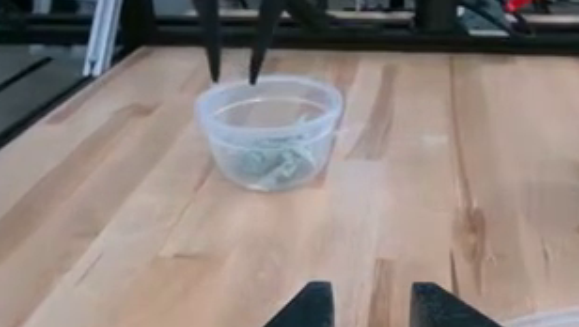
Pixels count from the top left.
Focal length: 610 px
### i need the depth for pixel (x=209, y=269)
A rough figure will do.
15 in.

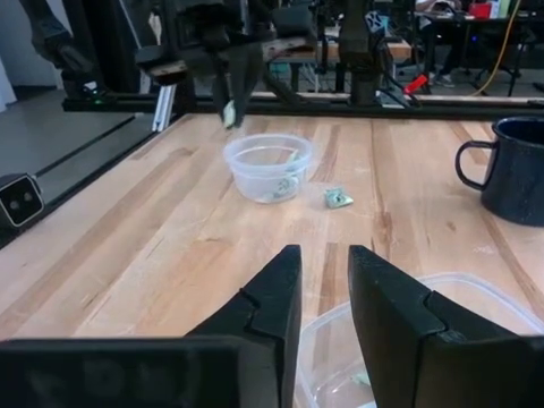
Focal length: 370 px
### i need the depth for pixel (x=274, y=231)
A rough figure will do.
16 in.

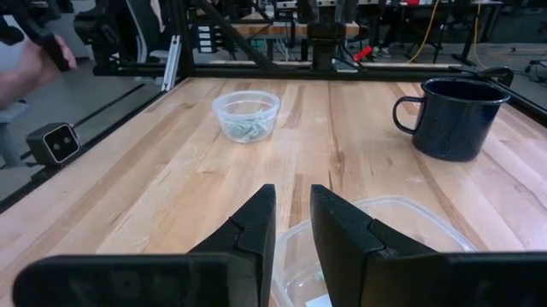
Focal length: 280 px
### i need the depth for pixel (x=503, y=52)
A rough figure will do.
144 in.

